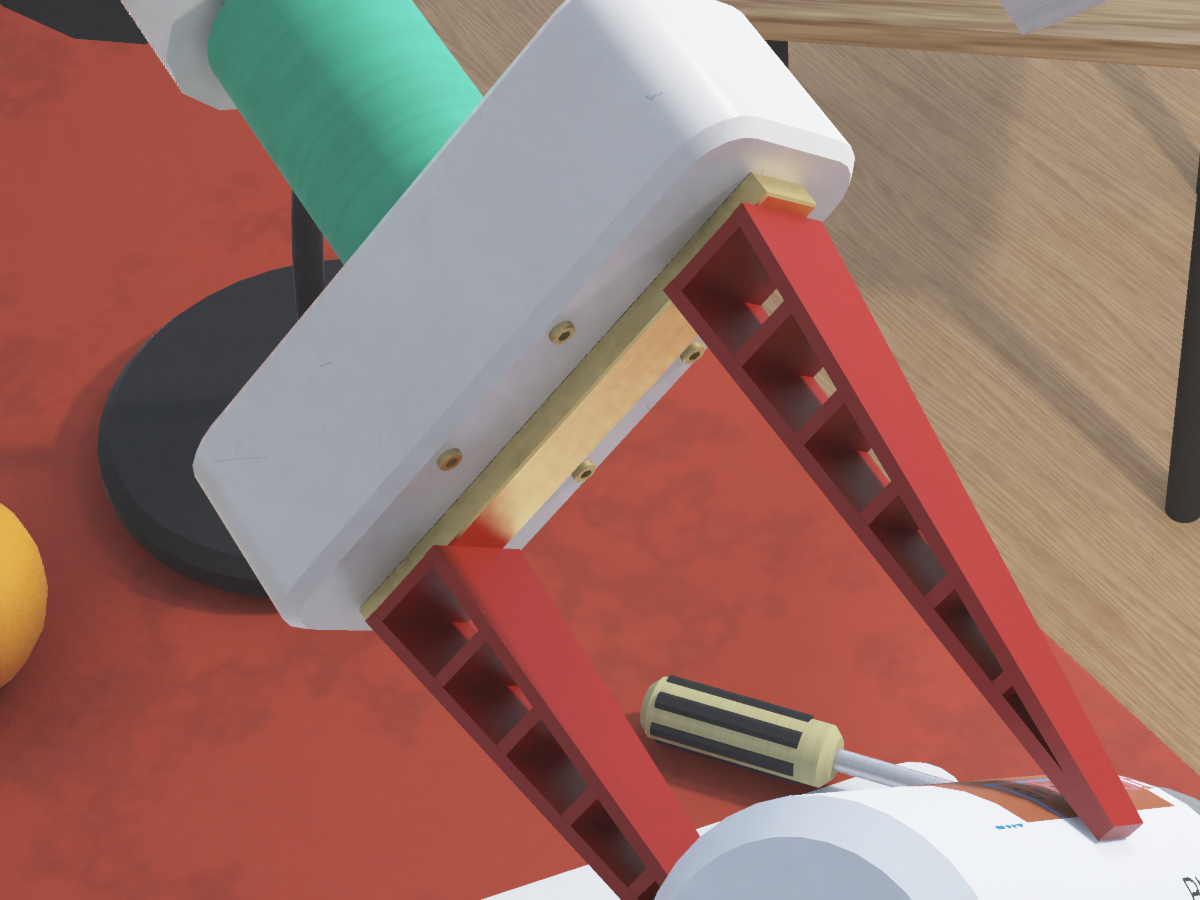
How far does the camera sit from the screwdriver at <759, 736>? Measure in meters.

0.81 m

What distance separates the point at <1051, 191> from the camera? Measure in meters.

2.37 m

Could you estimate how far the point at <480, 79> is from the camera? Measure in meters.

2.54 m

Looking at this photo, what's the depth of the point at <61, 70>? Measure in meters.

1.11 m

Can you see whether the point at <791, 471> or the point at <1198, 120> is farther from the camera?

The point at <1198, 120>

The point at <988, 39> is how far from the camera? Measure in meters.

1.80 m

